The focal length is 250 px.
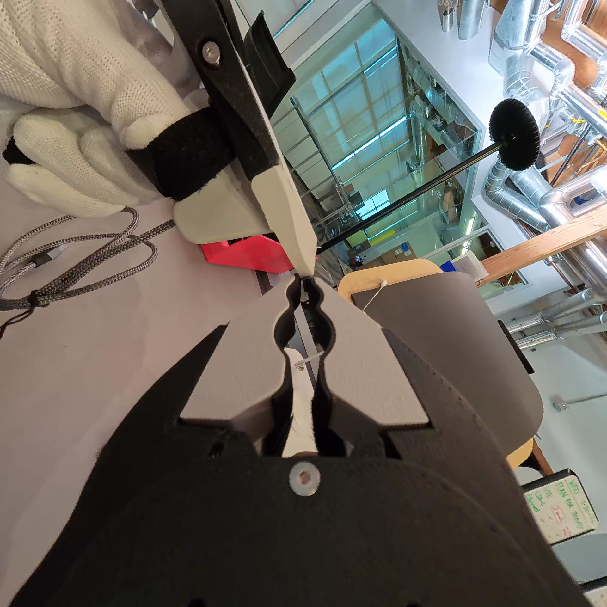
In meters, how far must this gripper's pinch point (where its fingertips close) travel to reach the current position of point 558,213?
3.333

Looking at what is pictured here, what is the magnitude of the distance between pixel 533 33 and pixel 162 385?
3.689 m

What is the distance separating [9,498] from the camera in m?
0.146

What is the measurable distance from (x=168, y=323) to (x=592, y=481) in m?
5.056

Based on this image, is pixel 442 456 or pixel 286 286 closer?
pixel 442 456

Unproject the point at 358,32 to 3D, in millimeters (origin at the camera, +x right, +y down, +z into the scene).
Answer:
(862, -4256, 4003)

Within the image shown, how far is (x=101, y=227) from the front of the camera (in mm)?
273

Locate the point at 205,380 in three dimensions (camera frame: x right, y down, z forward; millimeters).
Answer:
(-28, 22, 74)

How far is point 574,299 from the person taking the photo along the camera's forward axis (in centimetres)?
270.5

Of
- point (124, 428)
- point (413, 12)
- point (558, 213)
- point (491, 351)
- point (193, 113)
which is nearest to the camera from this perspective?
point (124, 428)

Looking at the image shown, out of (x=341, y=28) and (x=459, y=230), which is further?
(x=459, y=230)

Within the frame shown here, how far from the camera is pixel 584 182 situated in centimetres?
231.1

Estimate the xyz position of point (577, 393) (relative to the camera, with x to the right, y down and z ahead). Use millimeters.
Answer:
(3543, 1168, 3294)

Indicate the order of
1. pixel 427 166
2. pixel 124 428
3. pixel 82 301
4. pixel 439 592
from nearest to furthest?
pixel 439 592 < pixel 124 428 < pixel 82 301 < pixel 427 166

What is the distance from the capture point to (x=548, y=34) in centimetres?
241.6

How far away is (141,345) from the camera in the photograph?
0.253 meters

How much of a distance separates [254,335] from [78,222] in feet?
0.915

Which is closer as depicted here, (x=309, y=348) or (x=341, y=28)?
(x=309, y=348)

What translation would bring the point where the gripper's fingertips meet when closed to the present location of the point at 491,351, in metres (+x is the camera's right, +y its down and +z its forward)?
(0.327, 0.099, 0.291)

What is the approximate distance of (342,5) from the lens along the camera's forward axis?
376.2cm

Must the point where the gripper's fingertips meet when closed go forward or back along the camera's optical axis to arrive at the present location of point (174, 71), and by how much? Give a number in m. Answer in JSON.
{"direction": "back", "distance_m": 0.049}

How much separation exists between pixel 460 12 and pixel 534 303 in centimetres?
369.9

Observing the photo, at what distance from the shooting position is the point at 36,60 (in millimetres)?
88

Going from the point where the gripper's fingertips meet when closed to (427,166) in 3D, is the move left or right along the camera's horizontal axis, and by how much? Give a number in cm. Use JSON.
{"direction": "right", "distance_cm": 230.7}

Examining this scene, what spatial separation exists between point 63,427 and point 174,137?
0.683 ft

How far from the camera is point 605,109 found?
6.545ft

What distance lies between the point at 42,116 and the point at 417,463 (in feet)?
0.594
